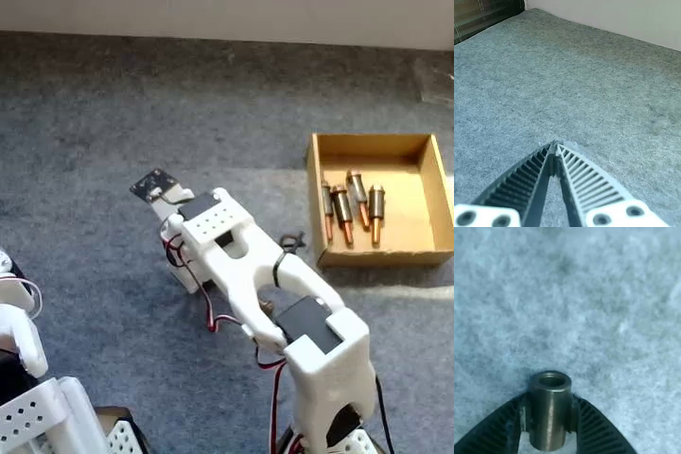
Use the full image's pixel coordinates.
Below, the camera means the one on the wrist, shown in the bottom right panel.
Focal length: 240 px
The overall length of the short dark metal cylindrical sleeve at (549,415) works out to 3.8 cm.
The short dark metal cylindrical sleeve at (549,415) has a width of 1.7 cm.
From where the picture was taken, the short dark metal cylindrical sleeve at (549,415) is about 10.5 cm away.
